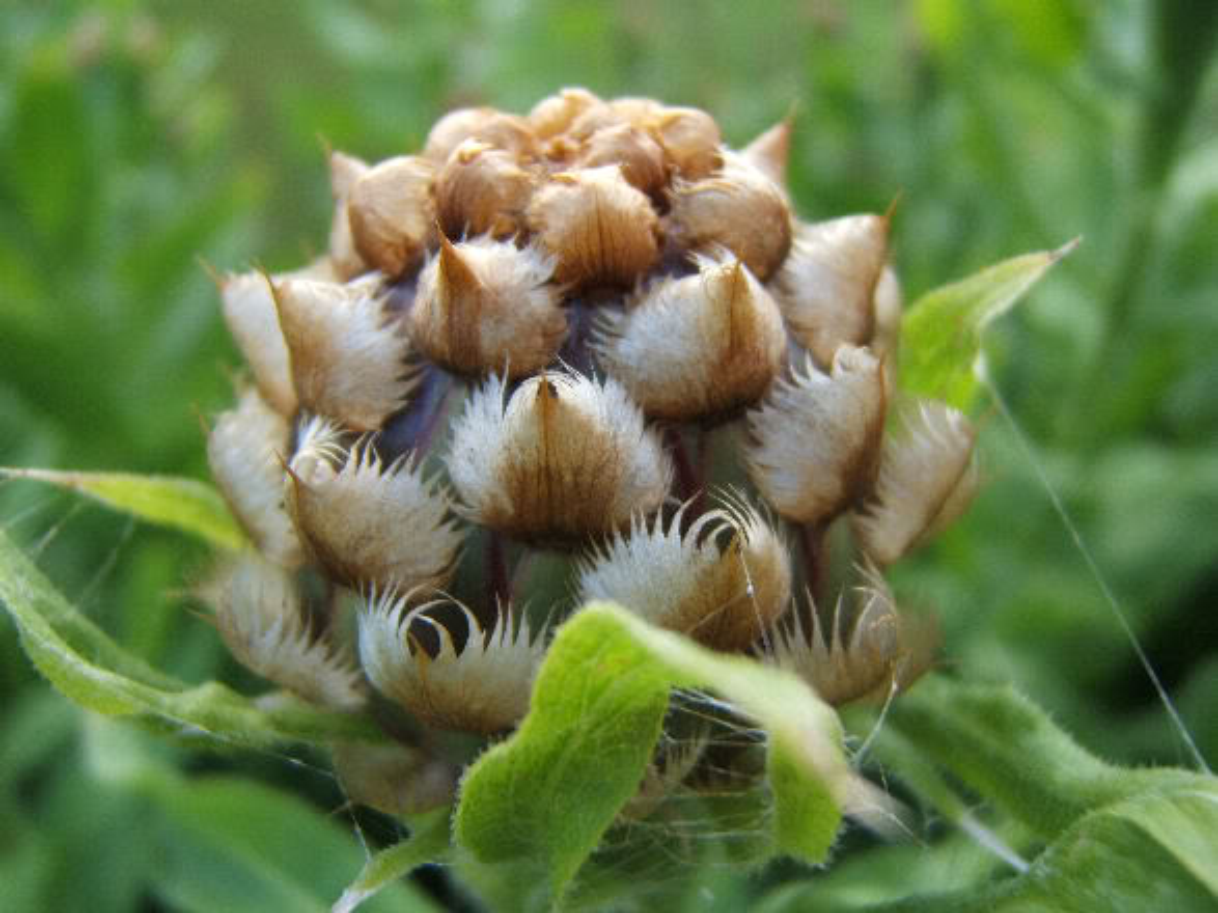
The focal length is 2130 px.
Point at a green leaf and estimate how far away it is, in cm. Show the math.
Location: (623, 733)
Opposite edges: (469, 770), (835, 721)
Apparent size = sqrt((835 - 469)**2 + (770 - 721)**2) = 369 px
Real size ~ 1.0 cm
Distance from the camera = focal length * real size / apparent size = 2130 * 1.0 / 369 = 5.8 cm
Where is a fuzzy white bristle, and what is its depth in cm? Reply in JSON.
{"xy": [557, 457], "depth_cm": 6.2}
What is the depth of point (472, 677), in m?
0.062
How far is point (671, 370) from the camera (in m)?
0.064
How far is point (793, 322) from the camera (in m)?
0.068
